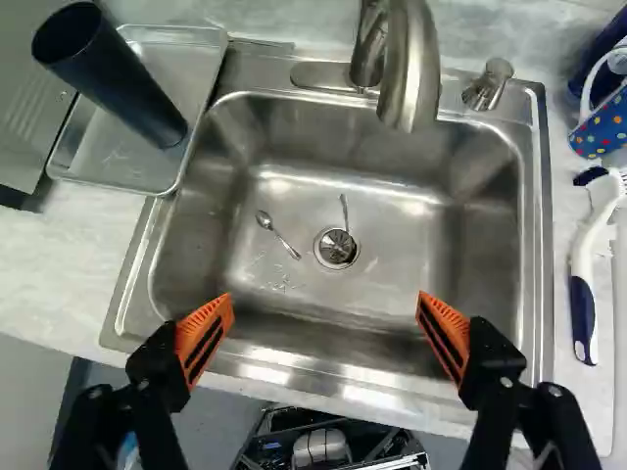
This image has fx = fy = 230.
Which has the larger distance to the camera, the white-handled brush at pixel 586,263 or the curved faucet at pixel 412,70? the white-handled brush
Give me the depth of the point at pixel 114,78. 266 mm
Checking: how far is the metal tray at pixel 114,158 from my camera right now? 391 mm
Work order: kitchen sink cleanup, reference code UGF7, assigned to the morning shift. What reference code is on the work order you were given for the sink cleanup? UGF7
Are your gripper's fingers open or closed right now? Open
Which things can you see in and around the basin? Sink, faucet, spoon, tray, dark cup, brush, polka-dot mug
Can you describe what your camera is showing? My open gripper with orange fingertips is above a stainless steel sink holding a spoon and another thin utensil, with a tray and dark cup on the left and a brush on the right.
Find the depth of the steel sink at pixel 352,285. 542 mm
